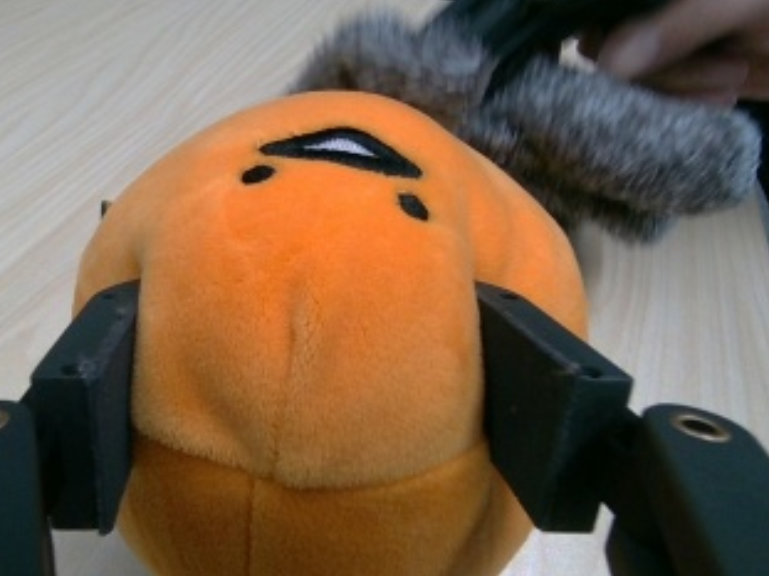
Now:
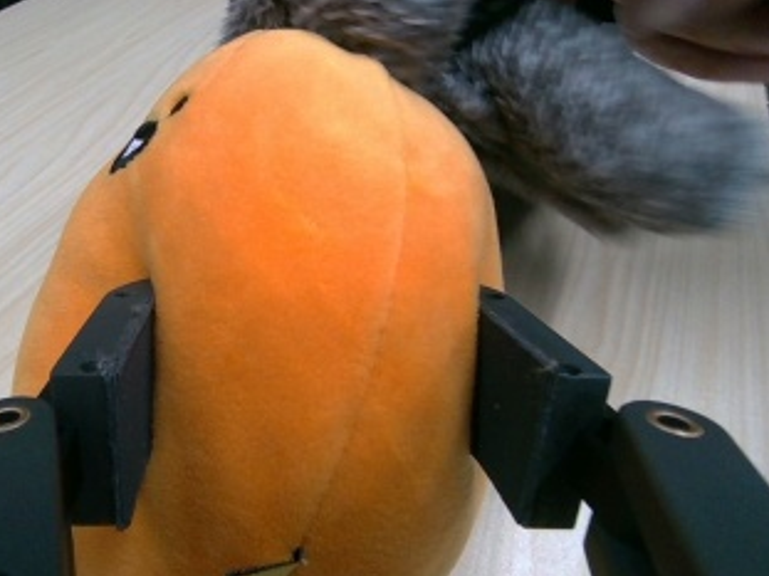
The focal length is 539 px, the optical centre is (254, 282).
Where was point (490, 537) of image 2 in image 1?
hidden
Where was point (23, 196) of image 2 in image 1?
[40, 144]
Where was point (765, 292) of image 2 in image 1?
[732, 242]
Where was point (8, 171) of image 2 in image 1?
[20, 121]
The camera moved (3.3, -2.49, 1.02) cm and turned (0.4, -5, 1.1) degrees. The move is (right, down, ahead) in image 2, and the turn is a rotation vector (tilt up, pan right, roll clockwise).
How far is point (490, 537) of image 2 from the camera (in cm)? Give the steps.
In image 1: hidden, so can't triangulate
Estimated depth ~ 15.4 cm
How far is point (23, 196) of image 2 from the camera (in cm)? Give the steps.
In image 1: (40, 144)
Lens distortion: small
With the camera's turn undone = (40, 144) rotated by (-0.4, 5, -1.1) degrees = (91, 156)
Disparity in x = 91 - 23 = 68 px
Pixels from centre = 91 - 254 = -163 px
Depth = (focal length * move right - pixels from centre * move ahead) / disparity = (539 * 3.3 - (-163) * 1.02) / 68 = (1778.7 - (-166.26)) / 68 = 1944.96 / 68 = 28.6 cm
